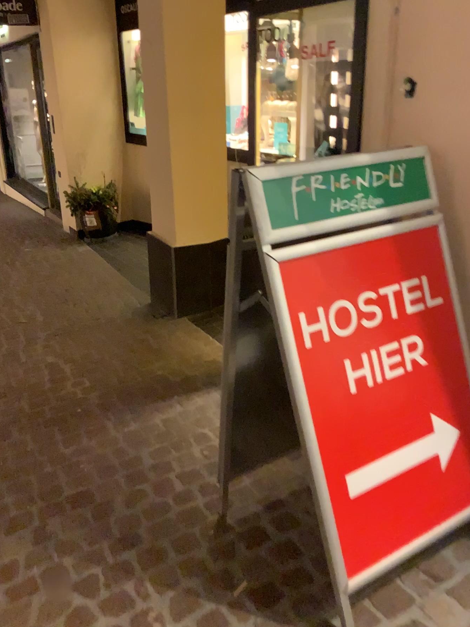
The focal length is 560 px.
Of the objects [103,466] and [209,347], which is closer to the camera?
[103,466]

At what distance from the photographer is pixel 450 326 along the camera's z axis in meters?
1.58

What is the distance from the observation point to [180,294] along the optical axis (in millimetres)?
3684

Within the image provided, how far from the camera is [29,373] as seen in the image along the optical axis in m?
3.12

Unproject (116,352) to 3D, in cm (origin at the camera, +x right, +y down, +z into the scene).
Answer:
(-70, 23, 332)

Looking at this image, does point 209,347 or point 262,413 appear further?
point 209,347

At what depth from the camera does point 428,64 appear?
1600 mm

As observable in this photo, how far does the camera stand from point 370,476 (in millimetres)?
1431

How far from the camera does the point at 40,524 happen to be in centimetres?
194

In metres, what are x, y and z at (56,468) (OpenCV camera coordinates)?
(-0.71, 0.62, 2.25)

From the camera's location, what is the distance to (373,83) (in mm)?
1779

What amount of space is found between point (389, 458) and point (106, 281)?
11.9 ft

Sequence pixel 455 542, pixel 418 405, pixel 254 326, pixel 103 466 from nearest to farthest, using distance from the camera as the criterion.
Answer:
pixel 418 405 → pixel 455 542 → pixel 103 466 → pixel 254 326

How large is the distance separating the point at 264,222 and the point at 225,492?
114 cm

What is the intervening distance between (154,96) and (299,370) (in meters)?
2.47

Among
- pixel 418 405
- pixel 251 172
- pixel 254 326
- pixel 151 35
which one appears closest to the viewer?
pixel 251 172

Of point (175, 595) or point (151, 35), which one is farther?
point (151, 35)

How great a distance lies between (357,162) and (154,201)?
2255 mm

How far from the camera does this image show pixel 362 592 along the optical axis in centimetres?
148

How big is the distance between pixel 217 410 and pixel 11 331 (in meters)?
1.88

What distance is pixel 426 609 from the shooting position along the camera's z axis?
1499 millimetres

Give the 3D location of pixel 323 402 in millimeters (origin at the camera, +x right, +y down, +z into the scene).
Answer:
(214, 217, 1364)

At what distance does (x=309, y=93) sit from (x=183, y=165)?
141 centimetres
